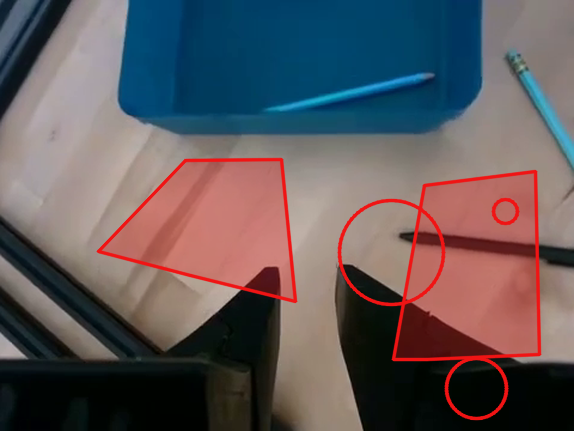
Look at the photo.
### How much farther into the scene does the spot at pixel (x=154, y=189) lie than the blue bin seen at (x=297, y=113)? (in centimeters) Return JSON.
{"estimate_cm": 7.7}

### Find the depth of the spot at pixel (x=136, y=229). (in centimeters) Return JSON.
{"estimate_cm": 34.8}

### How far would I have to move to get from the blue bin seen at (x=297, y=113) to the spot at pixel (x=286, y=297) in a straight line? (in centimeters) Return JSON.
{"estimate_cm": 14.5}

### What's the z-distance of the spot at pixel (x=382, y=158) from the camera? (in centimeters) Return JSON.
{"estimate_cm": 31.8}

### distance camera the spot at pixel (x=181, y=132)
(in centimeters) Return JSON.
{"estimate_cm": 33.7}

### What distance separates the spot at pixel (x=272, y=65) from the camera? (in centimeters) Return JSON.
{"estimate_cm": 34.2}

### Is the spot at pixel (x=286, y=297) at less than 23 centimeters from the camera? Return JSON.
{"estimate": false}

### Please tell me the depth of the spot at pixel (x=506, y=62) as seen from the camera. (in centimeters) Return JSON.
{"estimate_cm": 31.0}

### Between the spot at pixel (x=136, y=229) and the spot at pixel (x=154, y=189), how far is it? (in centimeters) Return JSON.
{"estimate_cm": 4.0}

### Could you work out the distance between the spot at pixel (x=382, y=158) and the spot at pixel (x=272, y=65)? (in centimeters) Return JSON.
{"estimate_cm": 12.7}

